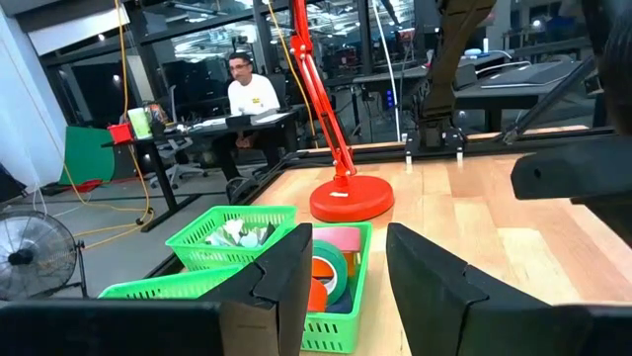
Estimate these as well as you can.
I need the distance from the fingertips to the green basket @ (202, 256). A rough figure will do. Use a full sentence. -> From the end effector fingertips to the green basket @ (202, 256) it is 357 millimeters.
